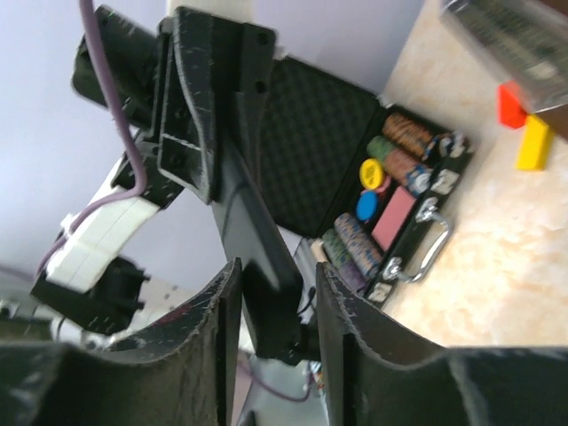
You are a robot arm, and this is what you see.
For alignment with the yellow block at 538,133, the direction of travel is right.
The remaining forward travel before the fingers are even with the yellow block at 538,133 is 9.4in.
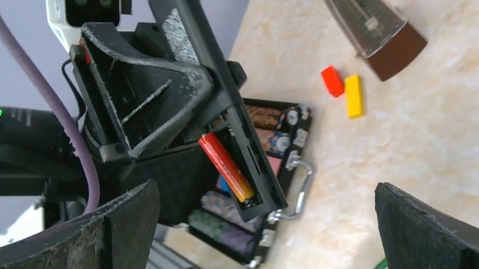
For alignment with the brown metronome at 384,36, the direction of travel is right.
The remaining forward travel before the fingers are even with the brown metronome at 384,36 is 14.7in.
